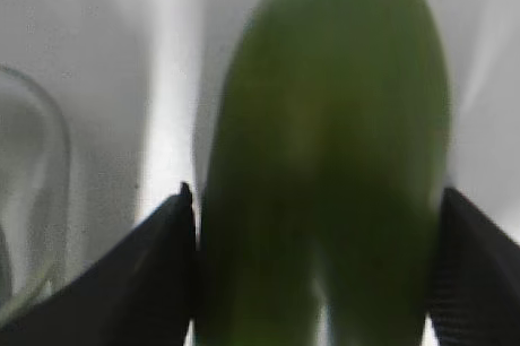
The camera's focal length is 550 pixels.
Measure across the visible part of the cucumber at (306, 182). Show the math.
Real size ≈ 4.3 cm
Opposite edges: (209, 169), (431, 199)
Size in the image = sqrt((431 - 209)^2 + (199 - 169)^2) = 224 px
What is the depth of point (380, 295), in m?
0.098
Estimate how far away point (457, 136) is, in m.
0.115
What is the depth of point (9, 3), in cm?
12.3
